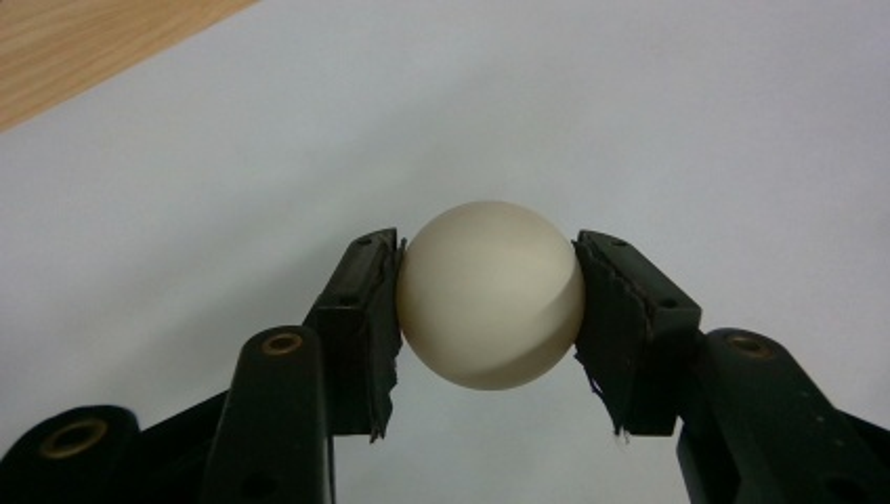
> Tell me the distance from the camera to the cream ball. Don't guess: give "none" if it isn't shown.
About 8.4 cm.
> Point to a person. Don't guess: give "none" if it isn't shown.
none
